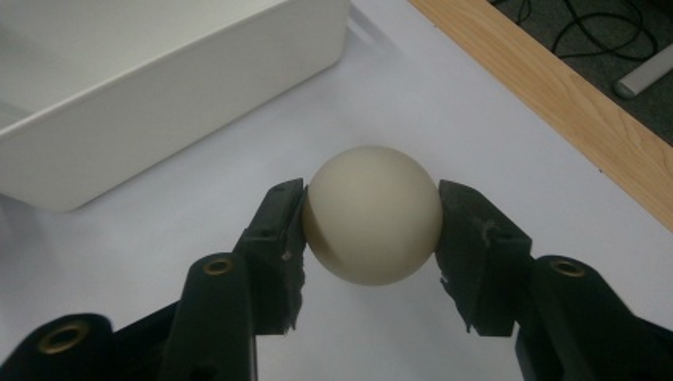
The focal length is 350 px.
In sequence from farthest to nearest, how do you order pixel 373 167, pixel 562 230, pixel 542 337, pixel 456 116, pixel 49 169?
pixel 456 116 > pixel 562 230 > pixel 49 169 > pixel 373 167 > pixel 542 337

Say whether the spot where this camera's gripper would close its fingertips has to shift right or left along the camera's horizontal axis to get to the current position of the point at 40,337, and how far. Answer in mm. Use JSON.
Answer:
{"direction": "left", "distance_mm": 57}

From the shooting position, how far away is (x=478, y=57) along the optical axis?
0.351 metres

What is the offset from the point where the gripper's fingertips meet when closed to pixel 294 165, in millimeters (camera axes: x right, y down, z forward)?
(-41, -28, 161)

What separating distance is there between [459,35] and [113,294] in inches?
15.31

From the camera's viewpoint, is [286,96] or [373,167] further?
[286,96]

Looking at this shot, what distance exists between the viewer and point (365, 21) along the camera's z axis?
13.31 inches

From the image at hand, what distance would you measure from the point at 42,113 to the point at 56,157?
0.119 feet

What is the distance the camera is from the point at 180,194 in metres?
0.260

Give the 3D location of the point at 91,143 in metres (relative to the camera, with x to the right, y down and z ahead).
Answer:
(-0.147, -0.029, 0.207)

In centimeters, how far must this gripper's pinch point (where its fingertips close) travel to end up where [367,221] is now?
2.2

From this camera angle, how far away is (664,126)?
1077 mm

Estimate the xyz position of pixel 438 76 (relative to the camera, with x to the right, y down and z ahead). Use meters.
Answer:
(0.095, -0.105, 0.315)

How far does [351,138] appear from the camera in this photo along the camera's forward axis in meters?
0.286

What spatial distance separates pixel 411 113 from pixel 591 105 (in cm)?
18.8

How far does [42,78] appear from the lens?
0.813 ft

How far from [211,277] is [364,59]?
0.292 m

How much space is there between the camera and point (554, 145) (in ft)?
0.956

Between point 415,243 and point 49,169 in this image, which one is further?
point 49,169

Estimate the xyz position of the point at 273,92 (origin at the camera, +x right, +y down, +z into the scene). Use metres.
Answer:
(-0.050, -0.081, 0.283)

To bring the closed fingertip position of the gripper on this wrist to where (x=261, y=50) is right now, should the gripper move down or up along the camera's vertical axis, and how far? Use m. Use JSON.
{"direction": "up", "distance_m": 0.105}

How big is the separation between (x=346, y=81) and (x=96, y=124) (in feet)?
0.638

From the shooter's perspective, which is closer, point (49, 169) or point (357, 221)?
point (357, 221)

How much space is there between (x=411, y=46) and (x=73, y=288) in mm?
337

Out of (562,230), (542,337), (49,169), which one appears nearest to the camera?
(542,337)

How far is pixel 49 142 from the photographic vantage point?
0.615 ft

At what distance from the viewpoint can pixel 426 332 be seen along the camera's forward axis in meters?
0.229
